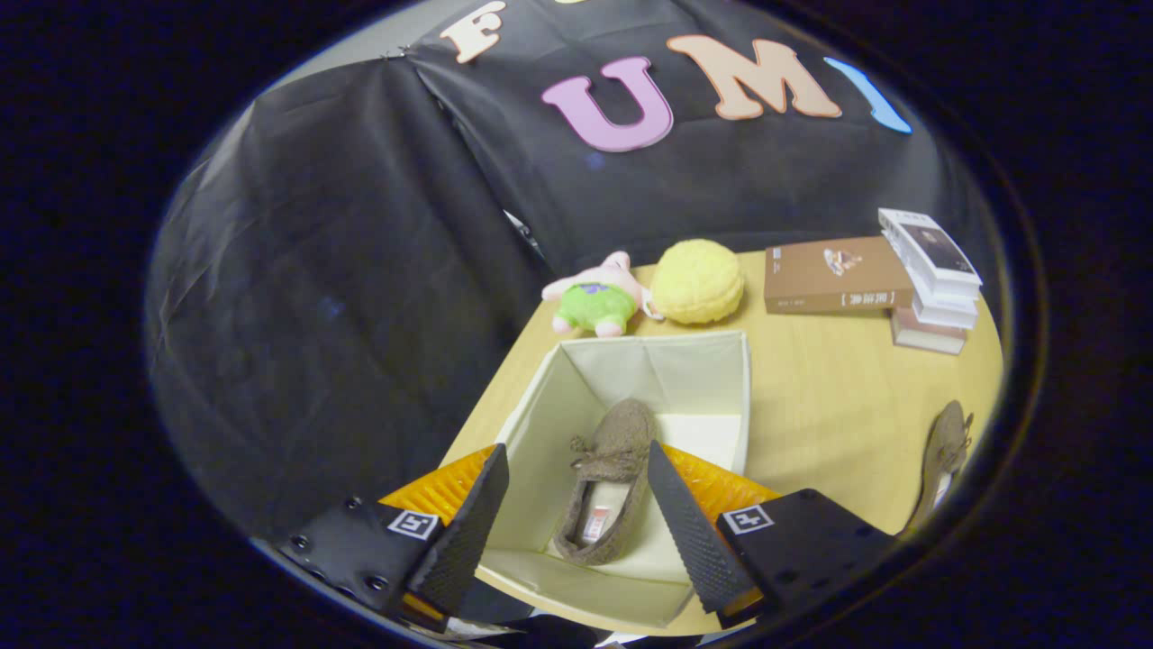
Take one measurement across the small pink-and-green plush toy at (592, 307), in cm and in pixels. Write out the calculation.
Real span ≈ 18.9 cm
Endpoints: (553, 327), (641, 284)
Span in the image = √((641 - 553)² + (327 - 284)²) = 98 px
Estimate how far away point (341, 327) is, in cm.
42.7
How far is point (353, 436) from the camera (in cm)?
41.0
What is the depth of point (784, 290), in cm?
38.8
